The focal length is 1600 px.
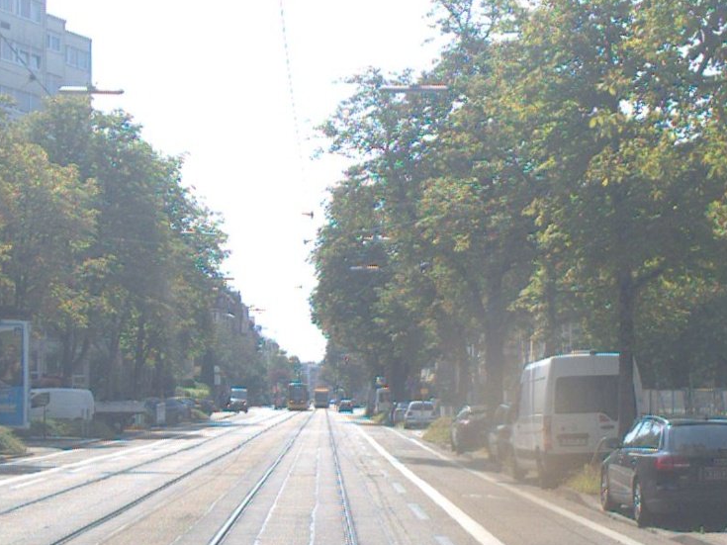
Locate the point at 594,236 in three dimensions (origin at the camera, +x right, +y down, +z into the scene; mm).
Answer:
(3862, -558, 26777)

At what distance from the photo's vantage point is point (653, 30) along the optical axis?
2094 centimetres

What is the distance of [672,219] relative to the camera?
85.2 feet

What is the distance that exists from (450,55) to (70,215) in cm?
1662

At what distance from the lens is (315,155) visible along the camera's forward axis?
49643mm

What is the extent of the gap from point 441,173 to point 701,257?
20.0 metres

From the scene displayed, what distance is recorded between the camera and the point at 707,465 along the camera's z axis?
20635mm

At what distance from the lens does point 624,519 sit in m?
22.4

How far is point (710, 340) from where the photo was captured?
79791 mm

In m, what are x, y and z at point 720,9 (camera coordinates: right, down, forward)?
(3.47, -2.43, 15.82)

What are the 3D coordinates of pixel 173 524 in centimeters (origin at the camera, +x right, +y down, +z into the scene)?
(-227, 286, 1890)

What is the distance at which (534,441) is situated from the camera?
106 feet

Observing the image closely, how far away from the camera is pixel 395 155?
152 ft

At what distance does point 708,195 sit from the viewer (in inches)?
1035
